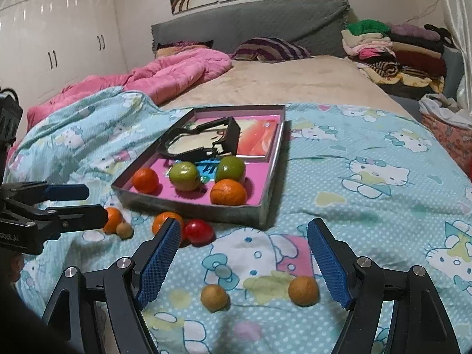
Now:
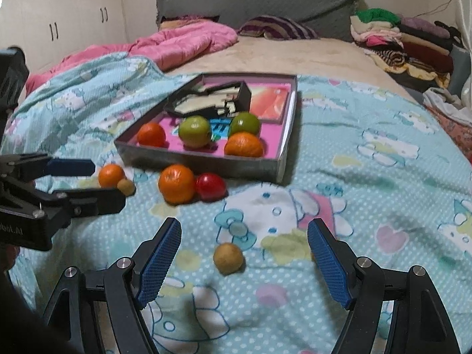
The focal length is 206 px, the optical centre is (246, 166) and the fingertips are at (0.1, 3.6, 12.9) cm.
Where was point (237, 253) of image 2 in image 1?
[221, 294]
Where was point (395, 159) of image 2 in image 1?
[381, 191]
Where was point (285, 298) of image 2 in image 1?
[260, 335]
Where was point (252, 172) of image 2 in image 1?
[236, 217]
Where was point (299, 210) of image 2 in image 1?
[278, 254]
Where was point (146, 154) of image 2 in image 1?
[141, 198]
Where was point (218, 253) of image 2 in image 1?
[204, 294]
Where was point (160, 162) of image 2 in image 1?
[154, 207]
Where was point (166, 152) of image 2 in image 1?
[159, 199]
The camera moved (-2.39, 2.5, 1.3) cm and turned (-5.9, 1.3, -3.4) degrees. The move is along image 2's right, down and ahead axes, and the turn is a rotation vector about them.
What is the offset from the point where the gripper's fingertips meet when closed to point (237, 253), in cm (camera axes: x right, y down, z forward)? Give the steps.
Same point in image 1: (221, 294)
Lens distortion: too large to triangulate
Depth ≈ 14.4 cm
Right of the camera ≈ -0.7 cm
Down from the camera ≈ 6.5 cm
From the fingertips = (right, down, depth) − fingertips = (-0.7, 6.5, 14.4) − (0.1, 3.6, 12.9) = (-0.8, 2.9, 1.5) cm
Between the fingers? no
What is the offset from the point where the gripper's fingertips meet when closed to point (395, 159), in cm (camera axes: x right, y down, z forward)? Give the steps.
Same point in image 1: (381, 191)
Lens distortion: too large to triangulate
Depth ≈ 20.4 cm
Right of the camera ≈ 18.4 cm
Down from the camera ≈ -0.9 cm
From the fingertips = (right, down, depth) − fingertips = (18.4, -0.9, 20.4) − (0.1, 3.6, 12.9) = (18.3, -4.5, 7.5) cm
Between the fingers? no
